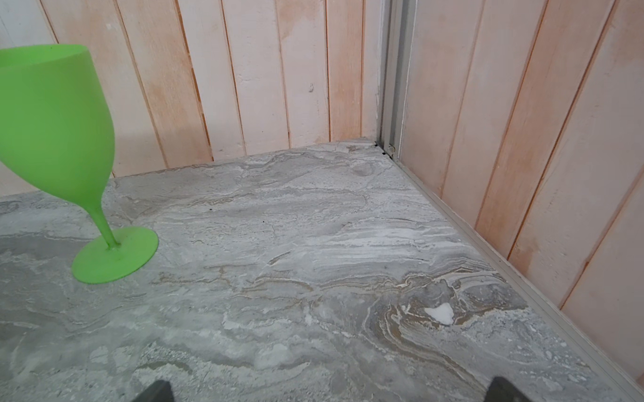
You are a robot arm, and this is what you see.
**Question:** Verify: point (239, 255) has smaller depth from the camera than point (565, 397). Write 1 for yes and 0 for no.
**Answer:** 0

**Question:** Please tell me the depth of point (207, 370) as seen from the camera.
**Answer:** Maybe 21.4 cm.

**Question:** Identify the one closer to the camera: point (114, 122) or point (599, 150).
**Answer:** The nearer one is point (599, 150).

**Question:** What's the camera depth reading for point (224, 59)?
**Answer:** Roughly 42.5 cm.

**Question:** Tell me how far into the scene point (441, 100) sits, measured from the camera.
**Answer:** Somewhere near 40.9 cm.

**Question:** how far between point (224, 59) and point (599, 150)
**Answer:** Looks like 40.9 cm.

